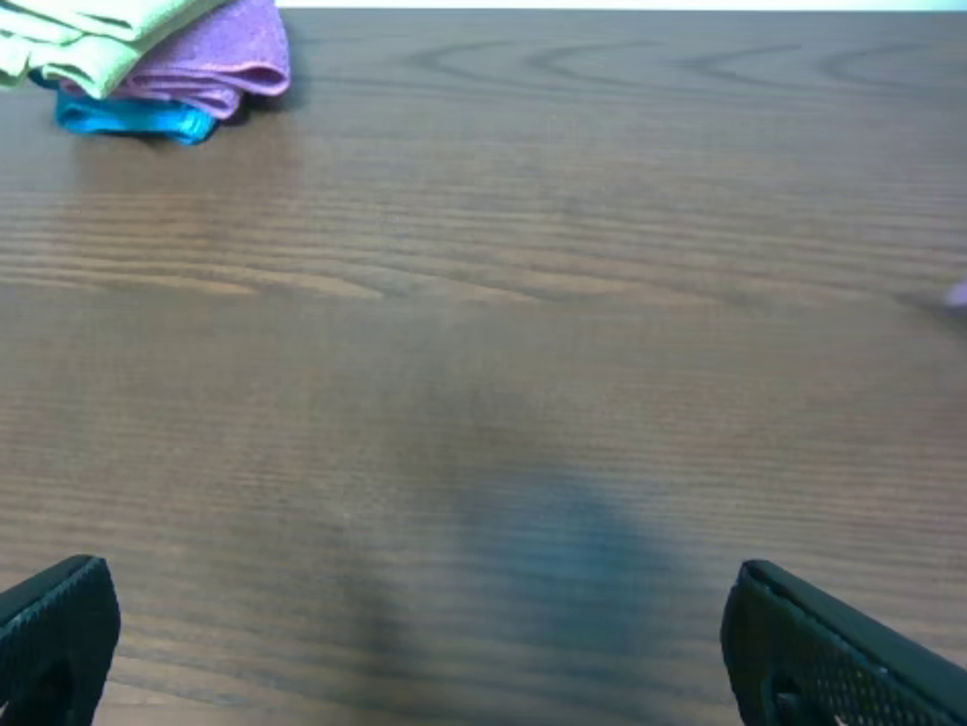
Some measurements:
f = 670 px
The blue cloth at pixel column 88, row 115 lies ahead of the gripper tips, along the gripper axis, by 14.4 inches.
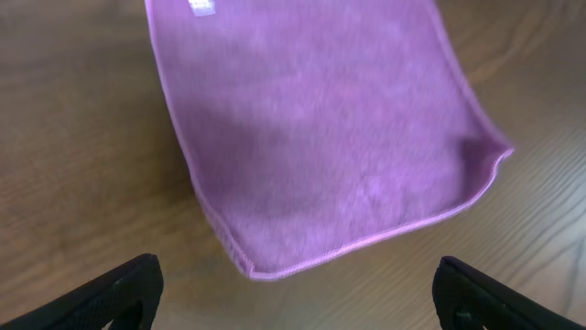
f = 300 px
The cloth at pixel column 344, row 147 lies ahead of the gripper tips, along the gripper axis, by 7.2 inches.
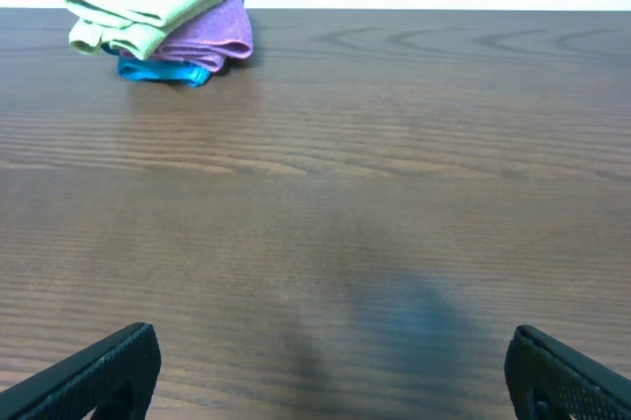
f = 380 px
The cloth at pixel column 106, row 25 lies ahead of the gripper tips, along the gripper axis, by 11.9 inches.
